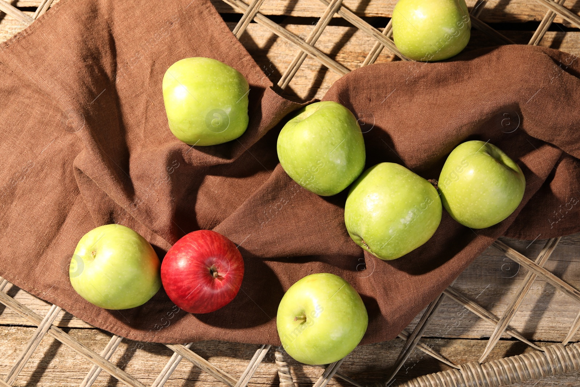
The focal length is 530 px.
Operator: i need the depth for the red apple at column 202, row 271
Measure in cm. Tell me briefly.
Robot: The camera is 43 cm from the red apple at column 202, row 271.
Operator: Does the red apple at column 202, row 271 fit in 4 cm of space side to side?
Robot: no
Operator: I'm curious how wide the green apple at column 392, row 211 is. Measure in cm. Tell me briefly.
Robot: I'd say 8 cm.
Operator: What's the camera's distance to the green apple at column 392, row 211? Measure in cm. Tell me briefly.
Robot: Its depth is about 42 cm.
